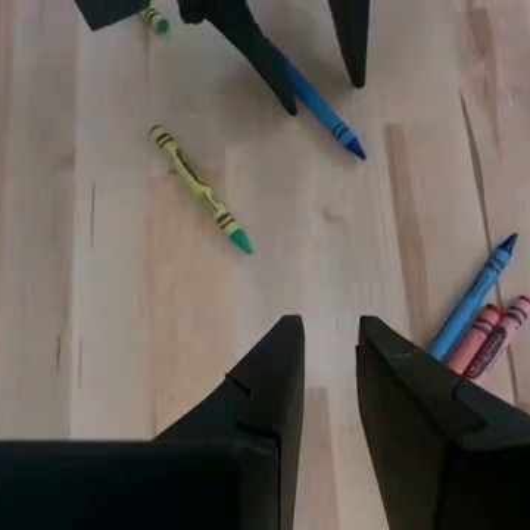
Along the camera's axes, how far is it from the red crayon located at (504, 333) to the blue crayon located at (458, 323) in each of left/right, up/down and forward/back? Use centimetres. A rough figure will do.
=> left: 2 cm, up: 0 cm, forward: 0 cm
Is the yellow-green crayon located at (159, 134) to the right of the red crayon located at (504, 333) or to the left of it, in the image?
=> left
In the image, should the blue crayon located at (458, 323) move up or down to reach the yellow-green crayon located at (159, 134)?
=> up
